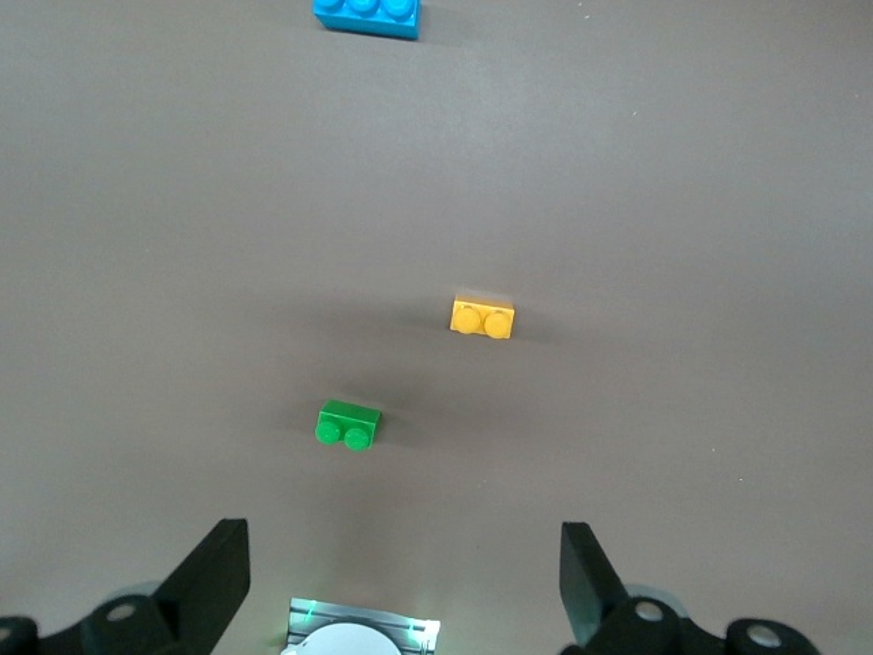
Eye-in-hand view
Cropping in from just one edge, from which edge, bottom or top, would the small orange-yellow plastic two-stud block near (474, 314) survive longer than the green brick near (349, 423)?
=> bottom
From the camera's perspective, should a hand pushing the green brick near (349, 423) sideways toward the gripper start on its left or right side?
=> left
